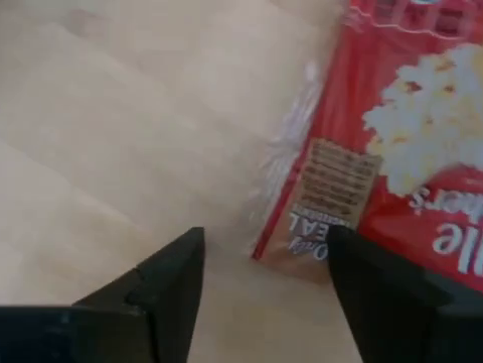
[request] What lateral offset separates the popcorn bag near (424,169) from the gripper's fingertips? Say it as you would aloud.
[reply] five centimetres right
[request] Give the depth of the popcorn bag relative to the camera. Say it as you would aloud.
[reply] ten centimetres
